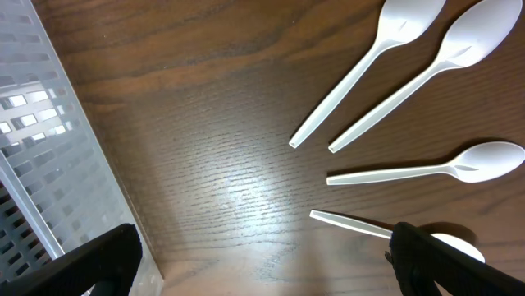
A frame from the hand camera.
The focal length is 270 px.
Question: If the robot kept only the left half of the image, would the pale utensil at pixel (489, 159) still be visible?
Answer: no

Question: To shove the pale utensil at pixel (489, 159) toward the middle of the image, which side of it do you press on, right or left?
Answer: right

